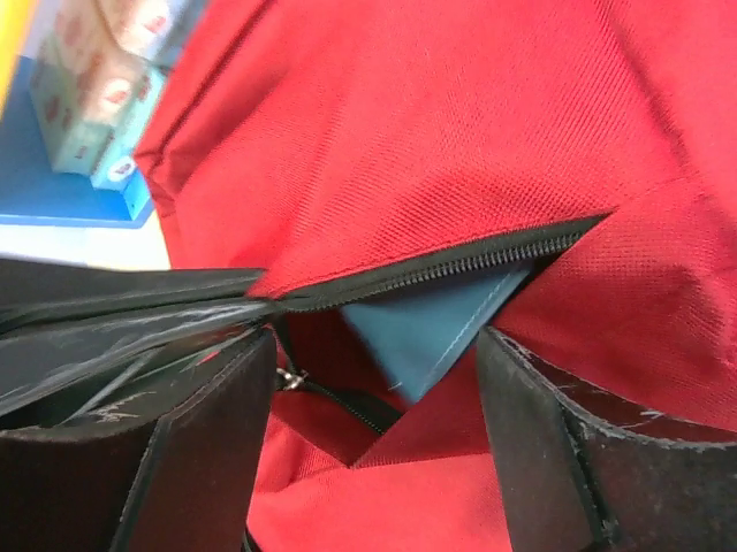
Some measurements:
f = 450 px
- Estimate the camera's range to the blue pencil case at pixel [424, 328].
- The depth is 15.3 centimetres.
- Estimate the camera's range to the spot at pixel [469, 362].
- The depth is 14.9 centimetres.
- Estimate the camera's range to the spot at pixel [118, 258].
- The depth is 47.0 centimetres.
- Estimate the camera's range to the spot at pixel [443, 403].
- The depth is 15.1 centimetres.
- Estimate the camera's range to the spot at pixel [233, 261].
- The depth is 23.5 centimetres.
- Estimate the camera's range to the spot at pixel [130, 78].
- The depth is 33.7 centimetres.
